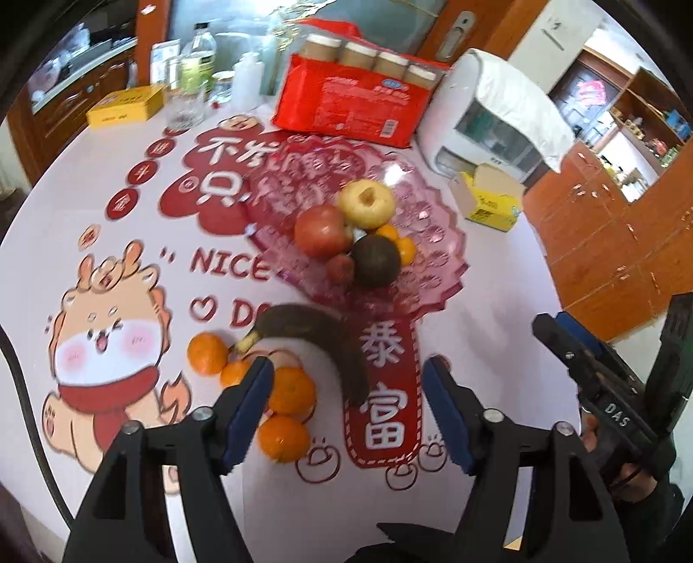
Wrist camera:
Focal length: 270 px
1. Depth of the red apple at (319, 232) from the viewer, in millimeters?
266 mm
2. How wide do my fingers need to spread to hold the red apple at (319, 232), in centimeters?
6 cm
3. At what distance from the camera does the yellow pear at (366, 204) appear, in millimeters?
313 mm
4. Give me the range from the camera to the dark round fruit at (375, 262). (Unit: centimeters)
27 cm
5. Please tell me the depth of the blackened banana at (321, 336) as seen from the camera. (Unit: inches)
10 in
